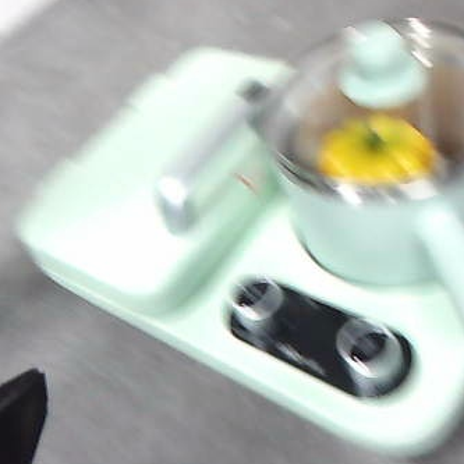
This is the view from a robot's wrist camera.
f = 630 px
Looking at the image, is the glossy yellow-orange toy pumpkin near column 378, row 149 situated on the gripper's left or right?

Right

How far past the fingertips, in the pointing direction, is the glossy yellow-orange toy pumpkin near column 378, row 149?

Approximately 30.9 centimeters

